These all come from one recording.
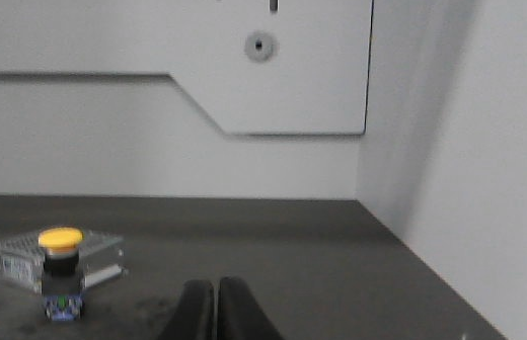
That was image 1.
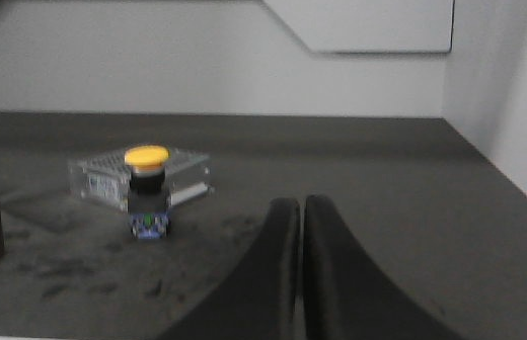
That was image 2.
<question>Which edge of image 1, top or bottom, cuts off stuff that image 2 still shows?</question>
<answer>bottom</answer>
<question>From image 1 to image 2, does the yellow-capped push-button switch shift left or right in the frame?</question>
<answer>right</answer>
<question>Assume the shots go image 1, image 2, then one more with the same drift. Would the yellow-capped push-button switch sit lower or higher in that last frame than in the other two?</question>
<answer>higher</answer>
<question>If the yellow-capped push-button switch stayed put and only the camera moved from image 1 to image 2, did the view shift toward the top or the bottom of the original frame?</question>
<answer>the bottom</answer>
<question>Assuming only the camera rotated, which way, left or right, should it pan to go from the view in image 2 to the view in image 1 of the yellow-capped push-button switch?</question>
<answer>right</answer>
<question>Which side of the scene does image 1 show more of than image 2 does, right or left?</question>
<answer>right</answer>
